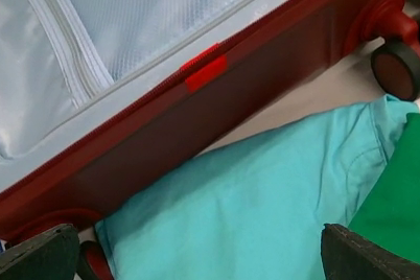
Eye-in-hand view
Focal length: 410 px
In which lateral direction, left or right, does the zip pocket located at column 12, row 57 sit relative to the gripper? Use a full sentence.
Answer:
In this image, the zip pocket located at column 12, row 57 sits on the gripper's left.
What's the distance to the zip pocket located at column 12, row 57 from the camera position? Answer in millimeters. Use a full sentence.
Answer:
The distance between the lens and the zip pocket located at column 12, row 57 is 356 millimetres.
